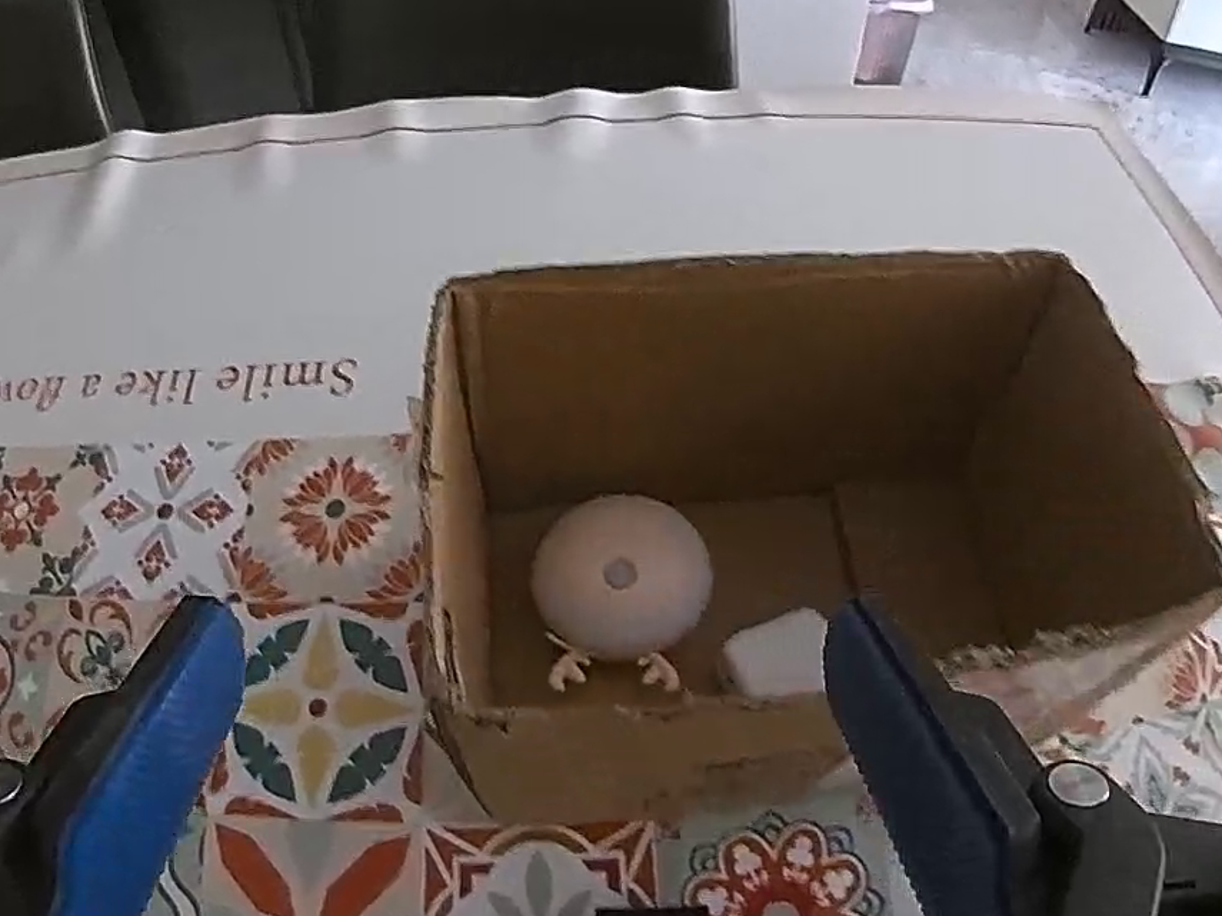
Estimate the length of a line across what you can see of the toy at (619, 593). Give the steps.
Physical size ≈ 6.9 cm
Opposite edges: (532, 593), (709, 593)
Apparent size = 709 - 532 = 177 px
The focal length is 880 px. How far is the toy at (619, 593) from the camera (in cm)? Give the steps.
Depth = focal length × physical size / apparent size = 880 × 6.9 / 177 = 34.3 cm
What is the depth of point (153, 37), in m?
1.515
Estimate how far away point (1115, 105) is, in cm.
188.6
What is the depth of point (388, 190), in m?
0.561
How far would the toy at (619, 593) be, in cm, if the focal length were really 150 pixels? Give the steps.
Depth = focal length × physical size / apparent size = 150 × 6.9 / 177 = 5.8 cm
